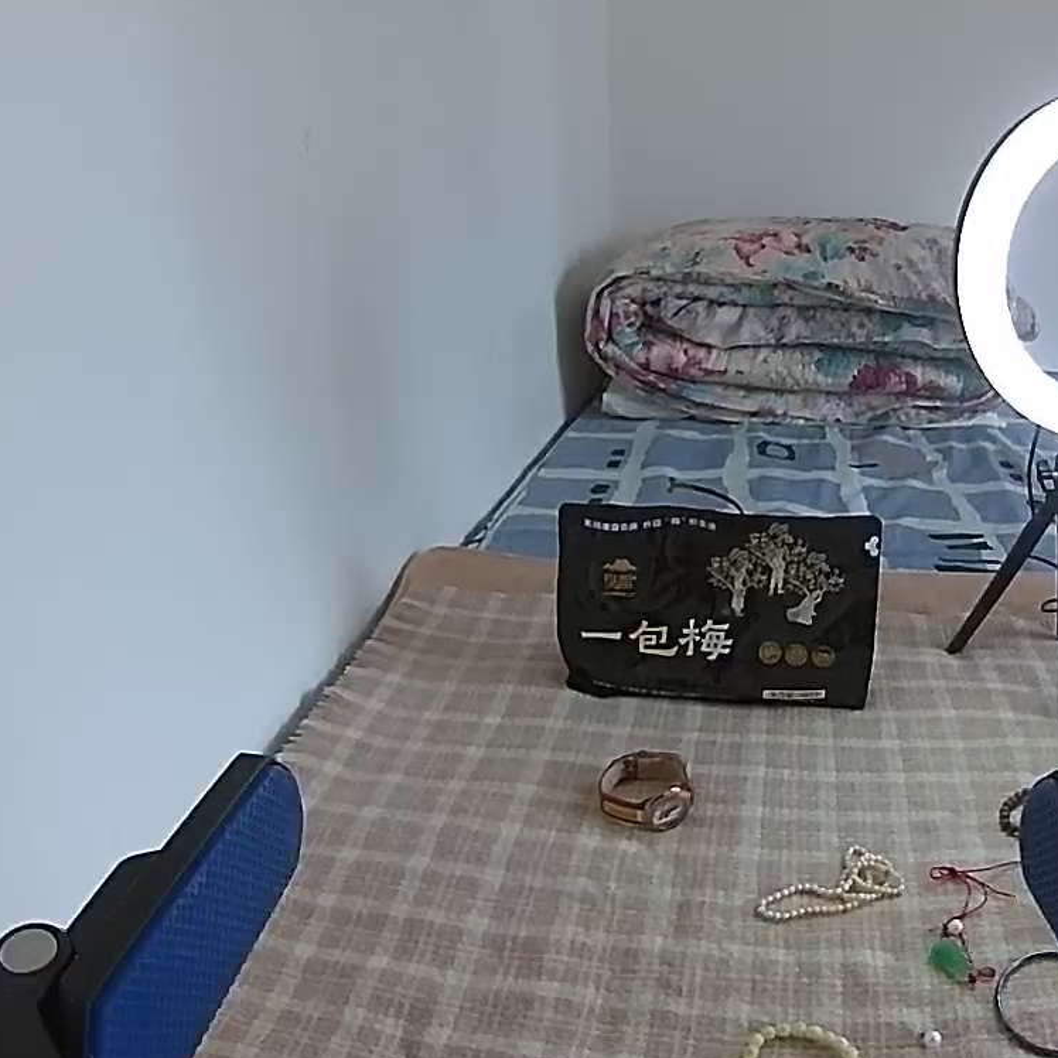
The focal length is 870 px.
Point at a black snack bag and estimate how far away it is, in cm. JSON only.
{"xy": [720, 627], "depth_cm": 64.0}
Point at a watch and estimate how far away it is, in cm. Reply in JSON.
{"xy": [645, 789], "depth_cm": 55.5}
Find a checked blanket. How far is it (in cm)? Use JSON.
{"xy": [437, 973], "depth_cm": 40.6}
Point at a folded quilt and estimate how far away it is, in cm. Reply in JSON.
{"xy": [777, 323], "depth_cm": 138.3}
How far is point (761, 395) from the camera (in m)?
1.420
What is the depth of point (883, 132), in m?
1.657
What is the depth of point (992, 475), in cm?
118.3
